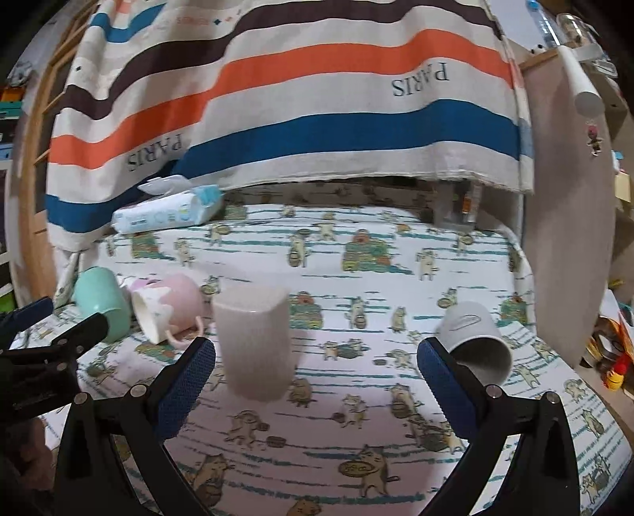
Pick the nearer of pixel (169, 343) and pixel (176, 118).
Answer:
pixel (169, 343)
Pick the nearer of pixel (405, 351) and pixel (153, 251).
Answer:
pixel (405, 351)
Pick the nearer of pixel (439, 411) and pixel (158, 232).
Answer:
pixel (439, 411)
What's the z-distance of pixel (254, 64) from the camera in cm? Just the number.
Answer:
29.9
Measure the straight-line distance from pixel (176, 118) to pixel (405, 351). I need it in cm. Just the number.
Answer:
55.1
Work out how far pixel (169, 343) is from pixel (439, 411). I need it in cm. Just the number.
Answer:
34.8
